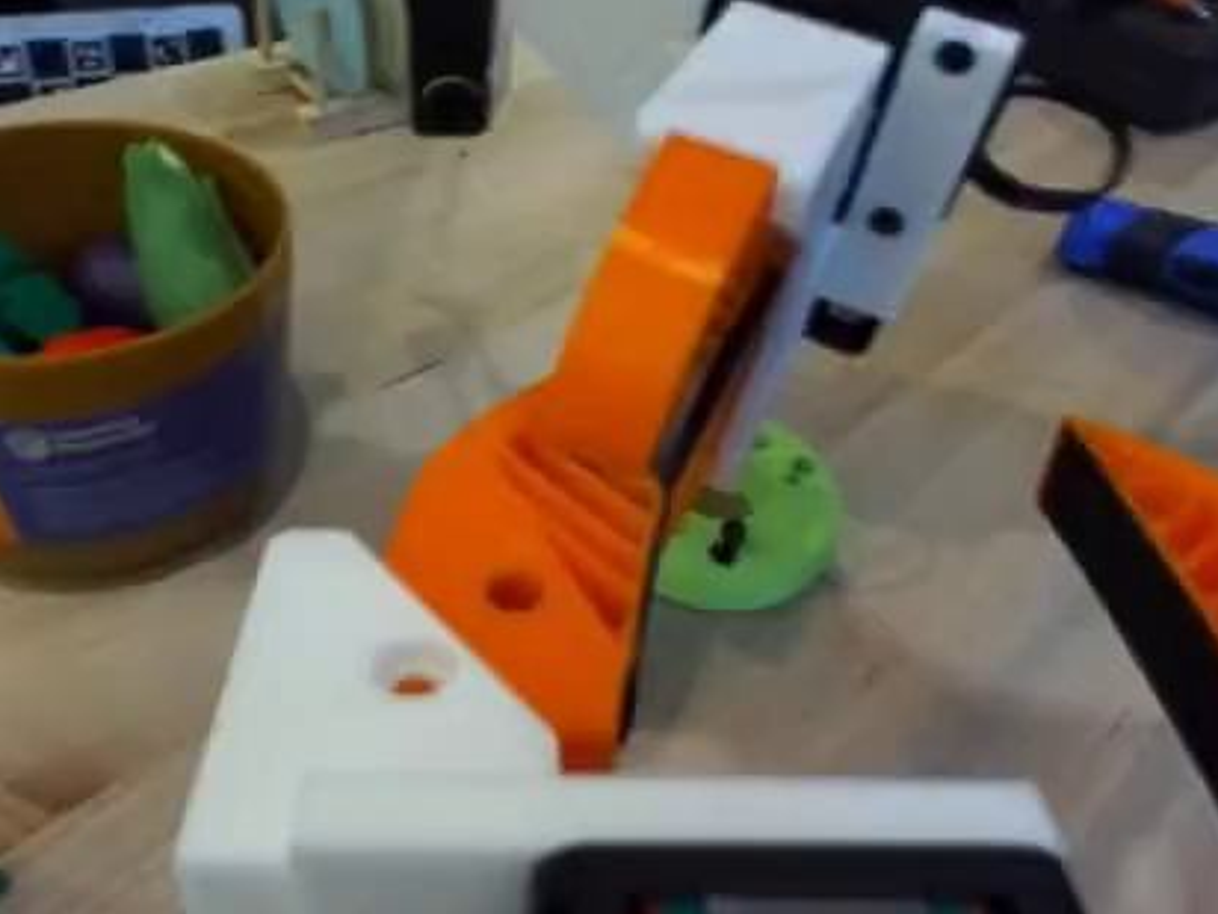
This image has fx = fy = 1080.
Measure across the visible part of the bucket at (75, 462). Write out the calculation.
Real size: about 15.8 cm
Edge pixels: (42, 122), (42, 578)
Size in the image = 578 - 122 = 456 px
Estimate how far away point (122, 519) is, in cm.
32.4
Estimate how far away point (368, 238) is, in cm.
51.9
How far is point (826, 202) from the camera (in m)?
0.199
